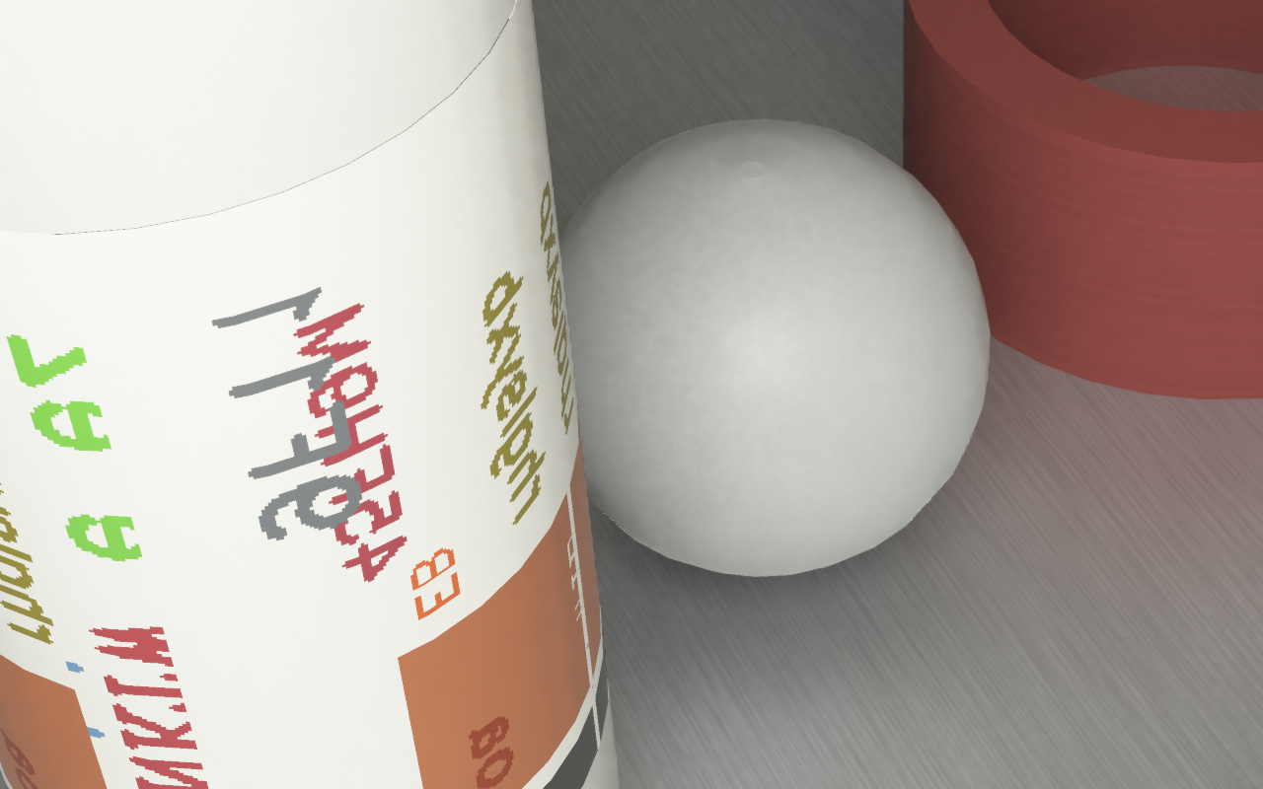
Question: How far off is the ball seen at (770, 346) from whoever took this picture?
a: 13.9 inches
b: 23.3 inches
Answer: a: 13.9 inches

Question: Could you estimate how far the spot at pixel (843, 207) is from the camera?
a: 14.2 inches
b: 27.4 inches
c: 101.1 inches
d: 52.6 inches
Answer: a: 14.2 inches

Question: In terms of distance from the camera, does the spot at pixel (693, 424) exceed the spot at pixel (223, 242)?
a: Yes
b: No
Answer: a: Yes

